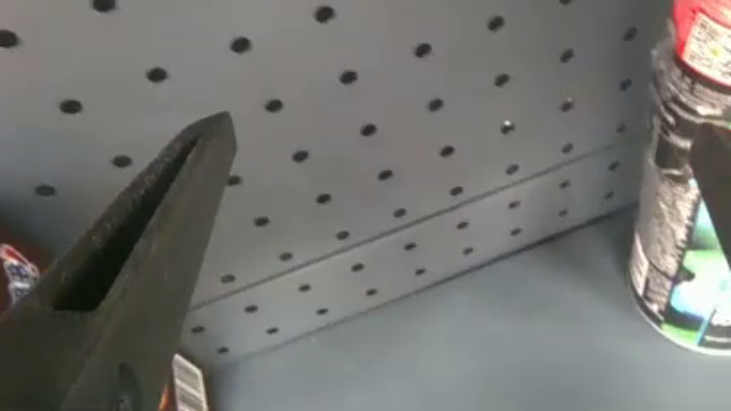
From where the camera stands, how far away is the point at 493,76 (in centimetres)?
20.2

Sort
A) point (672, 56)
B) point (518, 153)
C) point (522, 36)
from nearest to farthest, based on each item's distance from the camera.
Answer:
point (672, 56)
point (522, 36)
point (518, 153)

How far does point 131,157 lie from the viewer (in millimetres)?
187

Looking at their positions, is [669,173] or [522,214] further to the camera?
[522,214]

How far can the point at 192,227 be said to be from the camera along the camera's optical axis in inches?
4.32

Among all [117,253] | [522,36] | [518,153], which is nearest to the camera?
[117,253]

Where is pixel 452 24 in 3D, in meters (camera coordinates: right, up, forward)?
(0.028, 0.057, 0.180)

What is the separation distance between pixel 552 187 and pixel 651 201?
0.060m

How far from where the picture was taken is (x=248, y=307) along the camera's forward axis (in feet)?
0.870

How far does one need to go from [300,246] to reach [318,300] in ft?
0.139

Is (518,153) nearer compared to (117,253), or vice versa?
(117,253)

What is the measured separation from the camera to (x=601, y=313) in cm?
26.7

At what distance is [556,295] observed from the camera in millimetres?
277

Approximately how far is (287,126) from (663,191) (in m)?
0.128

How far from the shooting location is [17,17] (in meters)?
0.145

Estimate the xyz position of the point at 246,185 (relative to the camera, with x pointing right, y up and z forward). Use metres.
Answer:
(-0.041, 0.007, 0.210)

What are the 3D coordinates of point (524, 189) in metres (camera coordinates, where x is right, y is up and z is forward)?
(0.071, 0.007, 0.256)

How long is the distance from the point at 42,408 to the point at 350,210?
0.169m

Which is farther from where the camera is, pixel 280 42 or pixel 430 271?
pixel 430 271

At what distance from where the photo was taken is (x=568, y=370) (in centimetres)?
25.6

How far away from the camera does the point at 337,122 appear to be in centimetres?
19.9

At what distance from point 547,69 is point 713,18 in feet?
0.245

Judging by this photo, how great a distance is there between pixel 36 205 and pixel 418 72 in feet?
0.417
